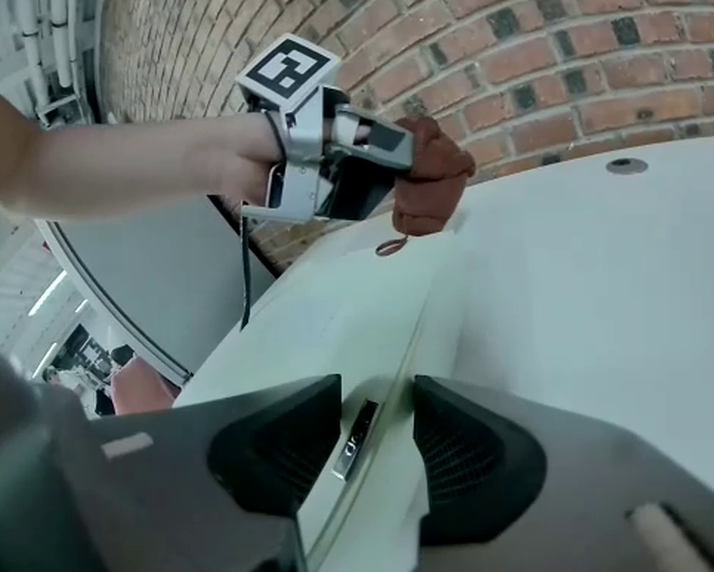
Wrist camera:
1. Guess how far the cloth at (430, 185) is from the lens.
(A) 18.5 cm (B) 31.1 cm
(A)
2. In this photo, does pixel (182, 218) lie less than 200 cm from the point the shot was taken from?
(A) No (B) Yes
(B)
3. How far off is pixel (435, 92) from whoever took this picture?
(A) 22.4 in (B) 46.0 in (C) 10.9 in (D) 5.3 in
(C)
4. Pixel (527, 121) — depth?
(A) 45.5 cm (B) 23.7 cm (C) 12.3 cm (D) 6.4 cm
(B)
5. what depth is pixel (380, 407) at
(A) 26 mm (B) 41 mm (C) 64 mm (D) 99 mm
(D)
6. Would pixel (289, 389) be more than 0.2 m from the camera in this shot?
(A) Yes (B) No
(B)
